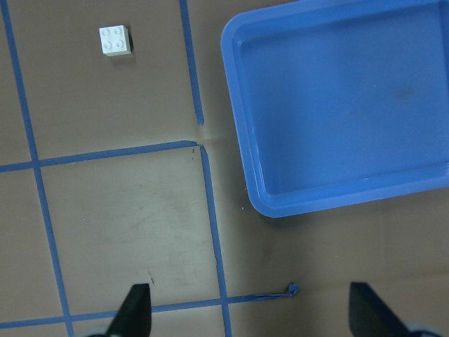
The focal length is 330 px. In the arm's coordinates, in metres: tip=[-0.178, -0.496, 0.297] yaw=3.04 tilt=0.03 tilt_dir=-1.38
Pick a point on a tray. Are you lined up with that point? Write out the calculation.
Tray: pixel (336, 105)
Where the gripper would land: (238, 191)
Error right in the image ≈ 0.136 m
Error up in the image ≈ 0.116 m
Image right, in the arm's axes = (cos(yaw), sin(yaw)) = (cos(3.04), sin(3.04)) = (-0.995, 0.101)
Image up, in the arm's axes = (-sin(yaw), cos(yaw)) = (-0.101, -0.995)
Move = error right × image right + error up × image up = 0.136 × (-0.995, 0.101) + 0.116 × (-0.101, -0.995) = (-0.147, -0.102) m
New position = tip + move = (-0.178, -0.496) + (-0.147, -0.102) = (-0.325, -0.598) m
Distance to move = √((-0.147)² + (-0.102)²) = 0.179 m
Lined up (within 0.02 m)? 0.179 ≥ 0.02, so no
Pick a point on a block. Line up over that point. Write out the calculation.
Block: pixel (115, 41)
Where the gripper would land: (238, 191)
Error right in the image ≈ -0.157 m
Error up in the image ≈ 0.204 m
Image right, in the arm's axes = (cos(yaw), sin(yaw)) = (cos(3.04), sin(3.04)) = (-0.995, 0.101)
Image up, in the arm's axes = (-sin(yaw), cos(yaw)) = (-0.101, -0.995)
Move = error right × image right + error up × image up = -0.157 × (-0.995, 0.101) + 0.204 × (-0.101, -0.995) = (0.136, -0.219) m
New position = tip + move = (-0.178, -0.496) + (0.136, -0.219) = (-0.042, -0.715) m
Distance to move = √(0.136² + (-0.219)²) = 0.258 m
Lined up to begin with (within 0.02 m)? 0.258 ≥ 0.02, so no
